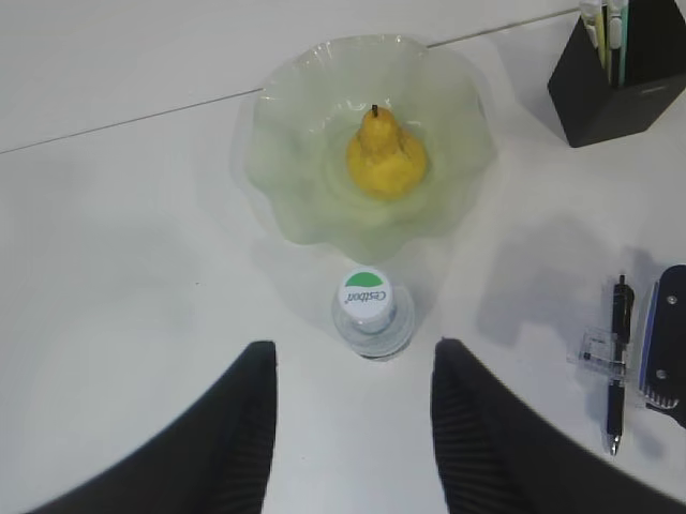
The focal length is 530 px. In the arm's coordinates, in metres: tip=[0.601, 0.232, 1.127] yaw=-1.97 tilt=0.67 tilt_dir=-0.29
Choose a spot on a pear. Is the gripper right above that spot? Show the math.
Pear: at (384, 161)
Spot straight below the gripper: (383, 395)
Offset right in the image ≈ 0.005 m
Offset up in the image ≈ 0.190 m
Image right, in the arm's axes = (cos(yaw), sin(yaw)) = (cos(-1.97), sin(-1.97)) = (-0.389, -0.921)
Image up, in the arm's axes = (-sin(yaw), cos(yaw)) = (0.921, -0.389)
Move = offset right · image right + offset up · image up = 0.005 · (-0.389, -0.921) + 0.190 · (0.921, -0.389) = (0.173, -0.079) m
New position = tip + move = (0.601, 0.232) + (0.173, -0.079) = (0.774, 0.153) m
Length of the move = √(0.173² + (-0.079)²) = 0.190 m
Lined up (within 0.02 m)? 0.190 ≥ 0.02, so no
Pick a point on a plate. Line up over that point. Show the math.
Plate: at (288, 182)
Spot straight below the gripper: (383, 395)
Offset right in the image ≈ -0.084 m
Offset up in the image ≈ 0.189 m
Image right, in the arm's axes = (cos(yaw), sin(yaw)) = (cos(-1.97), sin(-1.97)) = (-0.389, -0.921)
Image up, in the arm's axes = (-sin(yaw), cos(yaw)) = (0.921, -0.389)
Move = offset right · image right + offset up · image up = -0.084 · (-0.389, -0.921) + 0.189 · (0.921, -0.389) = (0.207, 0.004) m
New position = tip + move = (0.601, 0.232) + (0.207, 0.004) = (0.808, 0.236) m
Length of the move = √(0.207² + 0.004²) = 0.207 m
Already lined up (within 0.02 m)? 0.207 ≥ 0.02, so no
